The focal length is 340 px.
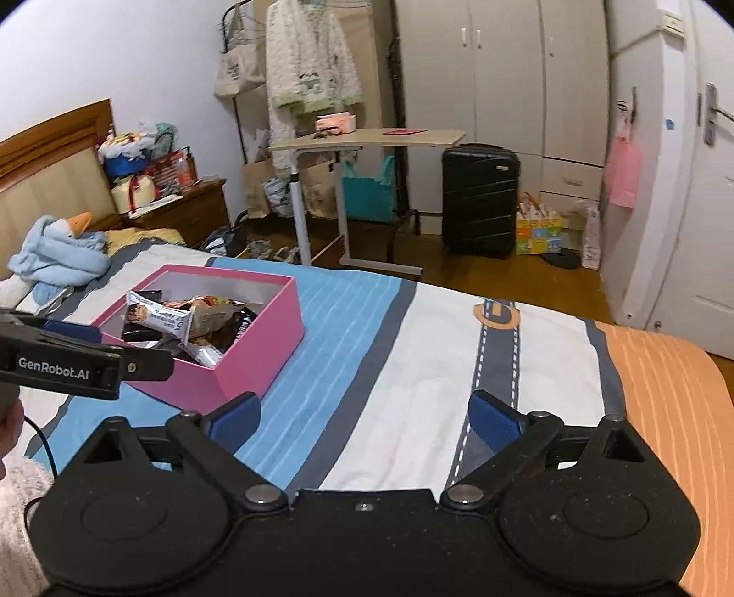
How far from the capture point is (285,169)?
52.04 inches

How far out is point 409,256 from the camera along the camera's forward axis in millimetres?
1548

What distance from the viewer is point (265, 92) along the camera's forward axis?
153.8 centimetres

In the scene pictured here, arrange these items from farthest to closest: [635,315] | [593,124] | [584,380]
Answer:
1. [593,124]
2. [635,315]
3. [584,380]

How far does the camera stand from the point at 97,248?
79.4 cm

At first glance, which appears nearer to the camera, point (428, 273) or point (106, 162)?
point (106, 162)

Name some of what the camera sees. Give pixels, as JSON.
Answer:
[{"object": "blue blanket", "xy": [60, 256]}]

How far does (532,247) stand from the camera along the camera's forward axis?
1.447 metres

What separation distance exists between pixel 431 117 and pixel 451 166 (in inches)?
11.23

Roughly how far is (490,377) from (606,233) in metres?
1.313

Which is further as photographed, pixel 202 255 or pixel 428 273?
pixel 428 273

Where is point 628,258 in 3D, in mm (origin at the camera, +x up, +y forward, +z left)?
(223, 959, -970)

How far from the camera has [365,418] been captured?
1.232ft

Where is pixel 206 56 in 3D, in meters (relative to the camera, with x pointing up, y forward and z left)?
(1.297, 1.188, 0.770)

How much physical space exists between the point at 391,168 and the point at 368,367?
4.207 feet

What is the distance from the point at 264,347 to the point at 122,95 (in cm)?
137.5

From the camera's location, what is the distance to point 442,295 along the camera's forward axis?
0.543 m

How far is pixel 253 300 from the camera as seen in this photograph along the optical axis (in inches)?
19.36
